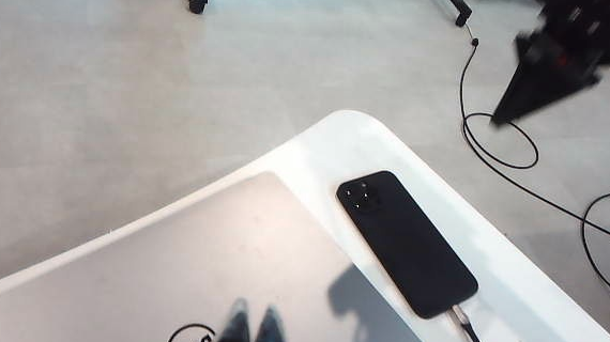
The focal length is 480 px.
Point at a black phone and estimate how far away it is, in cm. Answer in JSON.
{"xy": [403, 239], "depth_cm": 49.4}
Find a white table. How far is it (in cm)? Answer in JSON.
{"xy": [532, 304], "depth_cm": 49.8}
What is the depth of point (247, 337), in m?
0.382
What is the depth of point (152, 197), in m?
1.258
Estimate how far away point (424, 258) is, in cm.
48.6
